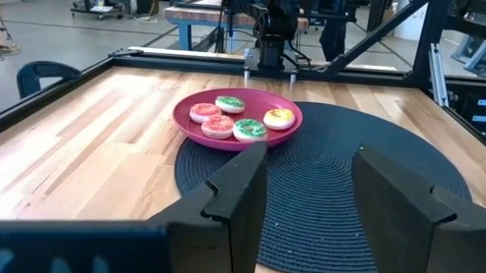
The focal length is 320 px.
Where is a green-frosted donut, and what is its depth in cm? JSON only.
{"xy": [252, 129], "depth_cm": 46.8}
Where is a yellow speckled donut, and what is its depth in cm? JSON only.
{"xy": [278, 120], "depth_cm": 50.1}
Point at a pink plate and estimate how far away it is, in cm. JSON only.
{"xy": [261, 100], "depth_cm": 58.9}
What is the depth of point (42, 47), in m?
3.343
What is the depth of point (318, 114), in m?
0.599
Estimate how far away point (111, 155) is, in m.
0.426
